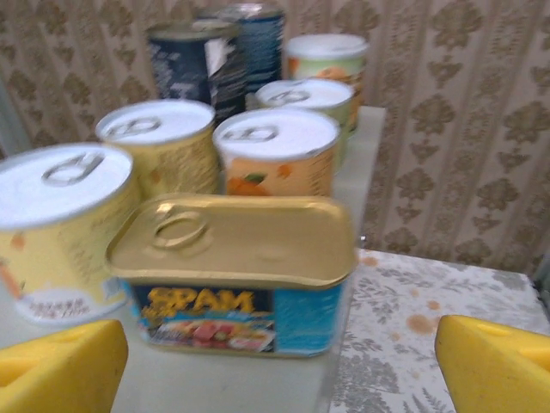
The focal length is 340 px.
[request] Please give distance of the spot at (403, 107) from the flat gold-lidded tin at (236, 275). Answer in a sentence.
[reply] From the spot at (403, 107) to the flat gold-lidded tin at (236, 275) it is 21 inches.
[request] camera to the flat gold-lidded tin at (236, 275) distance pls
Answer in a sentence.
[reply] The distance from the camera to the flat gold-lidded tin at (236, 275) is 5 inches.
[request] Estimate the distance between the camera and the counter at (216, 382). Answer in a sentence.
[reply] The depth of the counter at (216, 382) is 6 inches.
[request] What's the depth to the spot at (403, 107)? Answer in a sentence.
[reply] From where the picture was taken, the spot at (403, 107) is about 22 inches away.
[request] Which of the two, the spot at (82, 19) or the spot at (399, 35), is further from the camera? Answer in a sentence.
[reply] For the spot at (82, 19) versus the spot at (399, 35), the deeper object is the spot at (82, 19).
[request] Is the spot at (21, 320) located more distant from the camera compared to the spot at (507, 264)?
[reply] Nope.
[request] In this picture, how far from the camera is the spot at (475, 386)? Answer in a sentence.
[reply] The spot at (475, 386) lies at roughly 3 inches from the camera.
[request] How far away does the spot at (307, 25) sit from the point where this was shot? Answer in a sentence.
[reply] The spot at (307, 25) has a depth from the camera of 21 inches.
